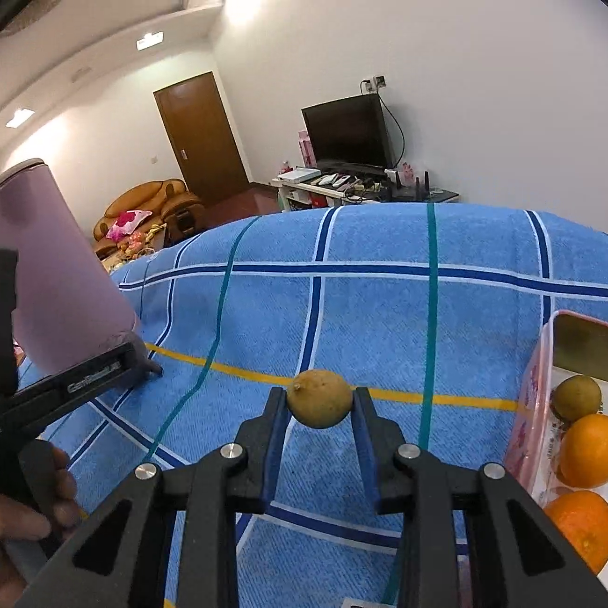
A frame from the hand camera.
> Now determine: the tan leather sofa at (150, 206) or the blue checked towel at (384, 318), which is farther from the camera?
tan leather sofa
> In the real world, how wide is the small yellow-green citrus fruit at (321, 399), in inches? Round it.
1
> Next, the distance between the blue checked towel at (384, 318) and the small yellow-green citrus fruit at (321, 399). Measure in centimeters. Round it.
9
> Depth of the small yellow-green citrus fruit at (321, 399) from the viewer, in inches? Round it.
4
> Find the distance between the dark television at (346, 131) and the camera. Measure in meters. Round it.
1.45
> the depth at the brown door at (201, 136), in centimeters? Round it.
326
